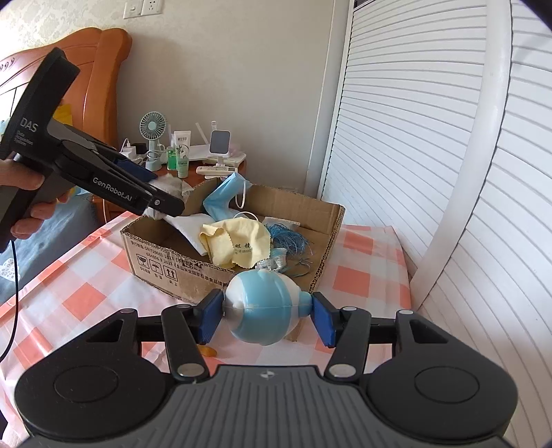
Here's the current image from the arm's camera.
real distance pixel <366, 229> to the box located at <193, 272> = 393 mm
sensor-to-pink checked tablecloth located at <82, 296> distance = 285 mm
depth reading for pixel <192, 240> = 340 mm
sensor-to-pouch located at <169, 182> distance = 249 mm
camera range to pixel <366, 229> = 529 mm
farther object (the box located at <193, 272> | the yellow cloth located at <238, 244>) = the yellow cloth
estimated depth of pixel <422, 63> = 366 mm
